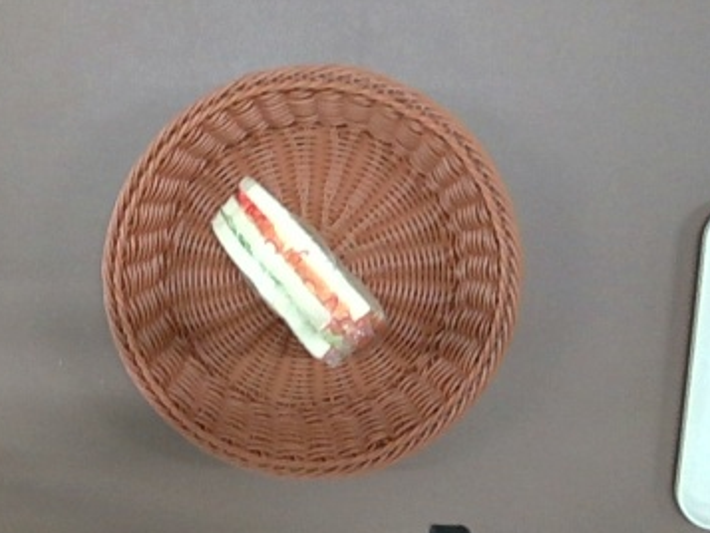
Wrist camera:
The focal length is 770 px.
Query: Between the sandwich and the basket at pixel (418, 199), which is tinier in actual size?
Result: the sandwich
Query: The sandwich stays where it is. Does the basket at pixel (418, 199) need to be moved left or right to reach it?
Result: left
